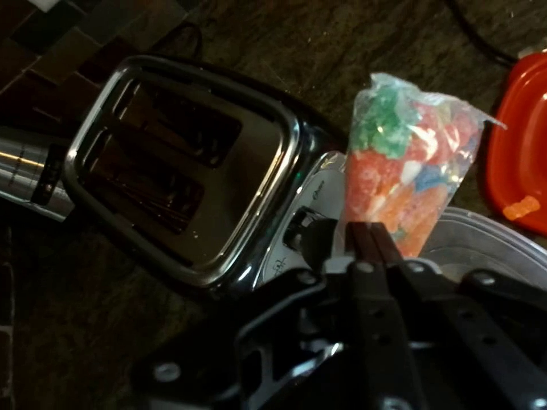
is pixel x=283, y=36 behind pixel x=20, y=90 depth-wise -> No.
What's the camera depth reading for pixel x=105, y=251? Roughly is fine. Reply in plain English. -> Approximately 58 cm.
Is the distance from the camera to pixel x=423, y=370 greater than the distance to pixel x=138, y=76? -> No.
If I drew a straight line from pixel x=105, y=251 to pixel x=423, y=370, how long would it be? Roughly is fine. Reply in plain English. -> I'd say 56 cm.
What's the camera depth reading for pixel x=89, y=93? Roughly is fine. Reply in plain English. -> Depth: 70 cm.
